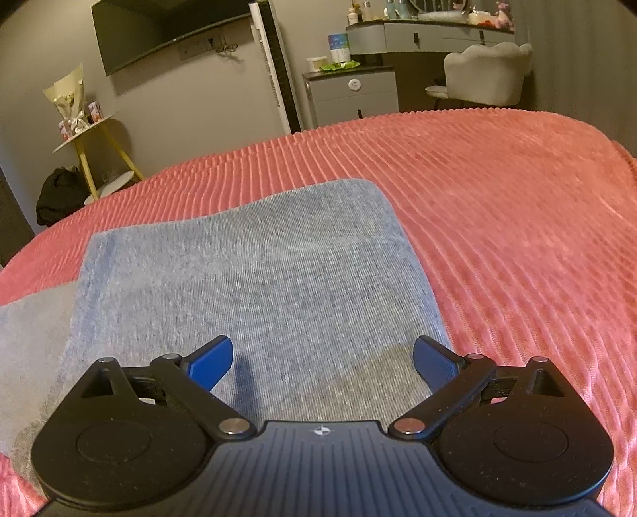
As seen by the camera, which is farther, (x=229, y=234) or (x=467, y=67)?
(x=467, y=67)

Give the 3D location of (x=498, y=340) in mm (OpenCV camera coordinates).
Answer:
(106, 42, 157)

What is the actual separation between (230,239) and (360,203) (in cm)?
9.9

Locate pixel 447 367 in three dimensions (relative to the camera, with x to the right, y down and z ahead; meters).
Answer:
(0.043, 0.034, 0.095)

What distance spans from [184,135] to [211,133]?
177mm

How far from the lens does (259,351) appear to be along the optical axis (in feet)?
0.547

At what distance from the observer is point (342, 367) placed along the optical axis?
15.8 centimetres

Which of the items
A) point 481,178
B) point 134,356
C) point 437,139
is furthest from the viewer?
point 437,139

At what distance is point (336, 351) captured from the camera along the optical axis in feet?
0.536

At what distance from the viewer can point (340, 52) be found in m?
1.270

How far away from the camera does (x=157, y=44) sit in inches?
42.72

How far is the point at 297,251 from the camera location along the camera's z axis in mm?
201

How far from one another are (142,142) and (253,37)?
94.5 cm

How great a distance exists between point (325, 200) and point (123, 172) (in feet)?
6.506

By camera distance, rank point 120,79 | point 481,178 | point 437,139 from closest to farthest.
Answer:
1. point 481,178
2. point 437,139
3. point 120,79

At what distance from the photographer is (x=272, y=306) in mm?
182

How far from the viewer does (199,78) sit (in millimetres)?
1369

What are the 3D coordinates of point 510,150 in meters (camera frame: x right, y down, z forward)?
(0.261, -0.169, 0.333)

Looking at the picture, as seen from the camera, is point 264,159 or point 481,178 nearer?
point 481,178

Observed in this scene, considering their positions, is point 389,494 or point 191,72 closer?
point 389,494

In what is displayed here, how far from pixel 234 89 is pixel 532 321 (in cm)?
182.6

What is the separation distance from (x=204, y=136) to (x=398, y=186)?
1709mm

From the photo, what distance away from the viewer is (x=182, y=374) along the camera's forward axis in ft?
0.256
